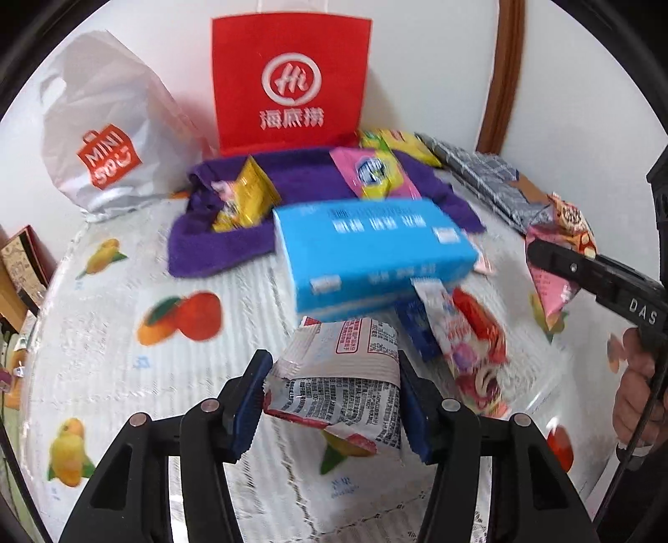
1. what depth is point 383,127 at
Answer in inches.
19.1 in
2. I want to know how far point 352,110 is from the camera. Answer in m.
0.331 m
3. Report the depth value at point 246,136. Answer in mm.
324 mm
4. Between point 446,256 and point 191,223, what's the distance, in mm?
233 mm
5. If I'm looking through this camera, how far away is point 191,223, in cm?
22.2 cm
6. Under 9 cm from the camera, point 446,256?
No
